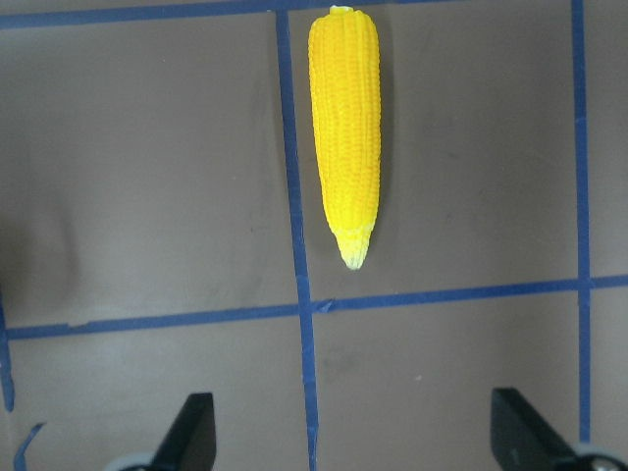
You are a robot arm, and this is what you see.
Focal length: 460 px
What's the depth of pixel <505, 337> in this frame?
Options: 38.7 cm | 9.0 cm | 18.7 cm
38.7 cm

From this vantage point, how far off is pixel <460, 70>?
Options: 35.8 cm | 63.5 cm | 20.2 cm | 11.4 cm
35.8 cm

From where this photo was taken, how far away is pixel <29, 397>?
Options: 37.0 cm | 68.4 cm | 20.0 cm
37.0 cm

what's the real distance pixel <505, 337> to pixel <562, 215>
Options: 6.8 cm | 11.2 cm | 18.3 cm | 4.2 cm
11.2 cm

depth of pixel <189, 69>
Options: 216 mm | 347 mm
347 mm

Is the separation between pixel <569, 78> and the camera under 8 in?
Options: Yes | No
No

